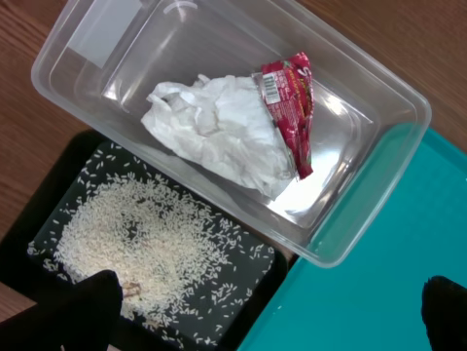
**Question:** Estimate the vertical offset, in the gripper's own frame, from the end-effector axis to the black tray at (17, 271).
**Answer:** Down: 7.1 in

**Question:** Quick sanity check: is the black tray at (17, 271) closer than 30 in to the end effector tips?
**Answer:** Yes

